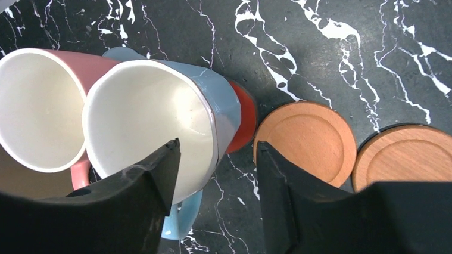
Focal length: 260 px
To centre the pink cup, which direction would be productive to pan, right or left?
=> left
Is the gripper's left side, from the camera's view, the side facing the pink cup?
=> yes
